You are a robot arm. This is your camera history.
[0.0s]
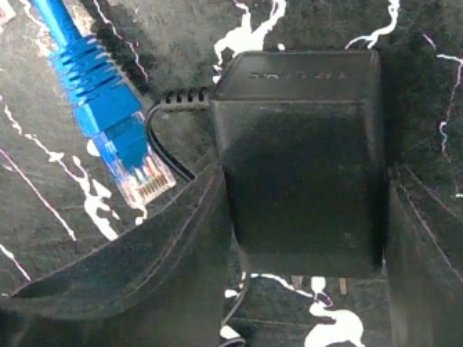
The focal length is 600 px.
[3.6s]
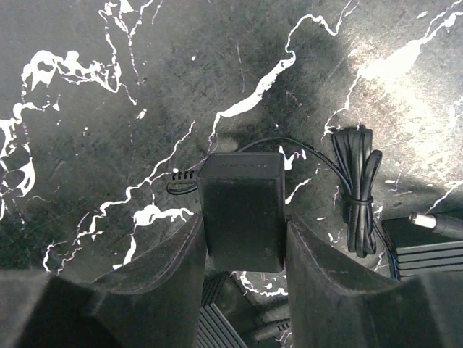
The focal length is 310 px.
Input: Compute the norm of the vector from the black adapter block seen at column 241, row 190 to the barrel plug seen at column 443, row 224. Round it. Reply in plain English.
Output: The distance from the black adapter block seen at column 241, row 190 to the barrel plug seen at column 443, row 224 is 9 cm.
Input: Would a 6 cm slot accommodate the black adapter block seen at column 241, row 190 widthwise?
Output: yes
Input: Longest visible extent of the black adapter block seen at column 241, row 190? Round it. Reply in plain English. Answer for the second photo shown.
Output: The overall length of the black adapter block seen at column 241, row 190 works out to 5 cm.
